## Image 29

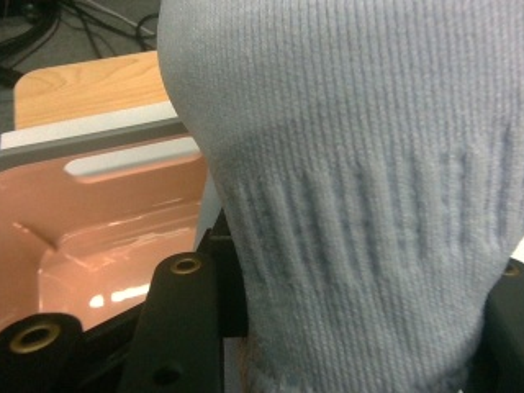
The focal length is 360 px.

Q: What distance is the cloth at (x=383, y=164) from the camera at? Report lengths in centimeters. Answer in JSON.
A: {"result_cm": 5.4}
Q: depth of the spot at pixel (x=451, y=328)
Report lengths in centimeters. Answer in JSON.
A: {"result_cm": 6.1}
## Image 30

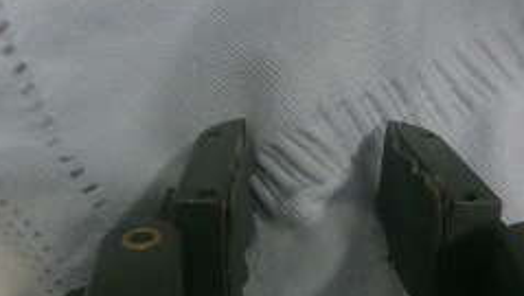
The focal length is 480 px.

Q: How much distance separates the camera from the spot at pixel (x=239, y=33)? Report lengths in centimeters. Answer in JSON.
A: {"result_cm": 11.6}
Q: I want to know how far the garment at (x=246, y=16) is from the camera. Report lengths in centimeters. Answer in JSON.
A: {"result_cm": 11.7}
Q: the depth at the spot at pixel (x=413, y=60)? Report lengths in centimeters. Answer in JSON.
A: {"result_cm": 13.3}
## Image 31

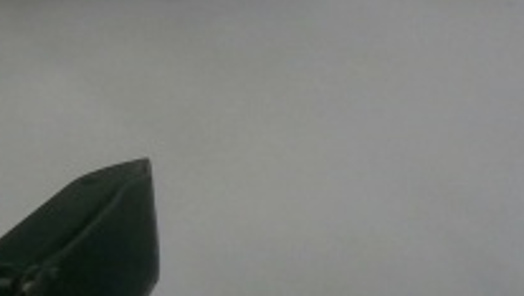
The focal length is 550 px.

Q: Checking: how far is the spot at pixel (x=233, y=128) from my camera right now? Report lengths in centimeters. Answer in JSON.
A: {"result_cm": 25.3}
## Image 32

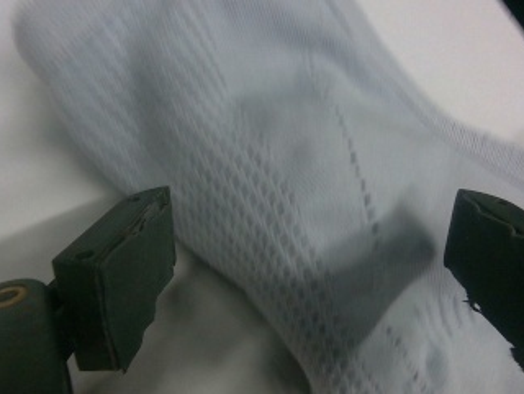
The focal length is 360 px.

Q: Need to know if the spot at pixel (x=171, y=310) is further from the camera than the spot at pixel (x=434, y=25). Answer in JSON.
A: {"result": false}
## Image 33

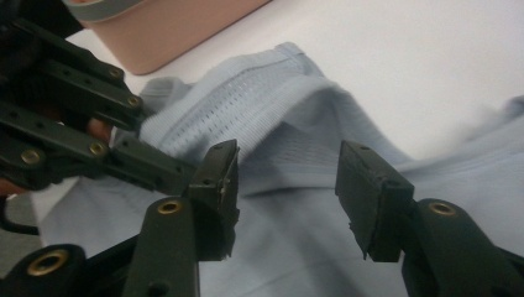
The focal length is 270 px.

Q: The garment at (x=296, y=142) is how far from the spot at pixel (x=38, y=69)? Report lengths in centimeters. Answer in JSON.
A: {"result_cm": 14.8}
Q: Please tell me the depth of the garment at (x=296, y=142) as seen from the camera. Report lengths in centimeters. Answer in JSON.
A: {"result_cm": 18.1}
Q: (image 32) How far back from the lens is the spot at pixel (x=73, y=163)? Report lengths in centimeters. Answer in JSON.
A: {"result_cm": 11.6}
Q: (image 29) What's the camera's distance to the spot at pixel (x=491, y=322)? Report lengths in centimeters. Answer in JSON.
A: {"result_cm": 6.2}
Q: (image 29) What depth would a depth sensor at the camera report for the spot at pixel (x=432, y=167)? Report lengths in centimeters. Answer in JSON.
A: {"result_cm": 5.4}
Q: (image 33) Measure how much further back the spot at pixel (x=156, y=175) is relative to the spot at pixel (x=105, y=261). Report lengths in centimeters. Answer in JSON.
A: {"result_cm": 7.5}
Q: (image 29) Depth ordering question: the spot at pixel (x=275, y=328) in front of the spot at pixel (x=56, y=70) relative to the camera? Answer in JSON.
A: {"result": true}
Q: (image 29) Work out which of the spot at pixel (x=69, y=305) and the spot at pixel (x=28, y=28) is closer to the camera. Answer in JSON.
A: {"result": "spot at pixel (x=69, y=305)"}
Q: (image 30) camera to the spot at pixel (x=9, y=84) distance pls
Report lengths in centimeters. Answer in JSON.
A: {"result_cm": 10.0}
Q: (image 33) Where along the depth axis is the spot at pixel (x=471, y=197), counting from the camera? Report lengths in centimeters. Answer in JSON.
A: {"result_cm": 16.9}
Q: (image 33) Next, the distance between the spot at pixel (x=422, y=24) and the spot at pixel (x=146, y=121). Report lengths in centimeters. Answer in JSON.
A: {"result_cm": 27.8}
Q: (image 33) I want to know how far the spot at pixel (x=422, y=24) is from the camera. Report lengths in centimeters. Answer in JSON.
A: {"result_cm": 26.8}
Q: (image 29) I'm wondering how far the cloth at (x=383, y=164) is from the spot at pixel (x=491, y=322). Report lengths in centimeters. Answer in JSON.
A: {"result_cm": 3.7}
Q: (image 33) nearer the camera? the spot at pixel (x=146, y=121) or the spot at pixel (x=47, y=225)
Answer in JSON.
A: {"result": "spot at pixel (x=146, y=121)"}
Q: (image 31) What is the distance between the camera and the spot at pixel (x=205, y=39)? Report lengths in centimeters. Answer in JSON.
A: {"result_cm": 31.1}
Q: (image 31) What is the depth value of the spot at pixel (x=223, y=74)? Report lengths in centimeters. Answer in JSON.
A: {"result_cm": 28.5}
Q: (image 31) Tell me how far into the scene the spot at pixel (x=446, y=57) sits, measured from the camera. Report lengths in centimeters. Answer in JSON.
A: {"result_cm": 27.1}
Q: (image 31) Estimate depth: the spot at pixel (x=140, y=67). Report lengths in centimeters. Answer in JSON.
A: {"result_cm": 29.9}
